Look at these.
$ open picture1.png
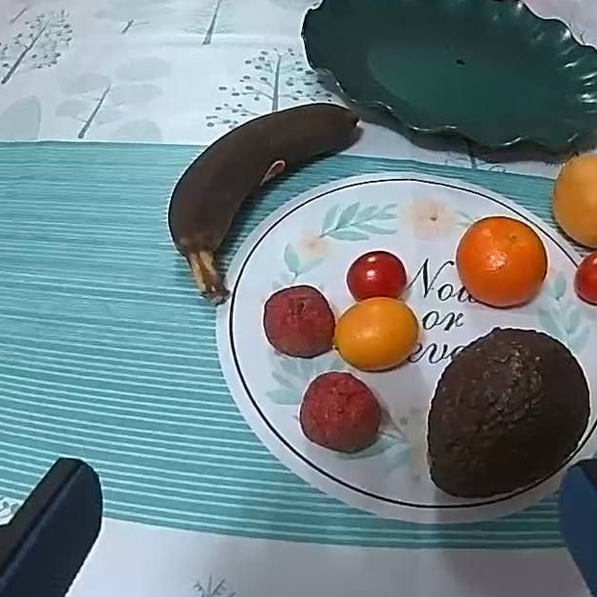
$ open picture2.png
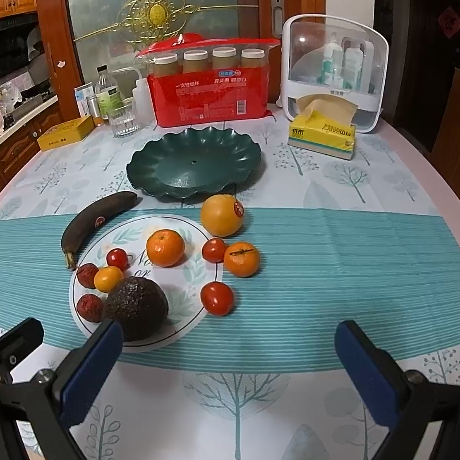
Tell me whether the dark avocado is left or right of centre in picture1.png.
right
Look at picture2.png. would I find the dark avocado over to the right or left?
left
